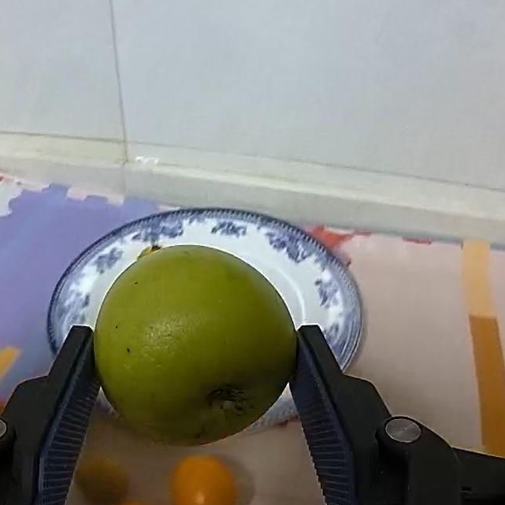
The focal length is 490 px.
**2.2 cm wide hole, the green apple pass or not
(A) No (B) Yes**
A

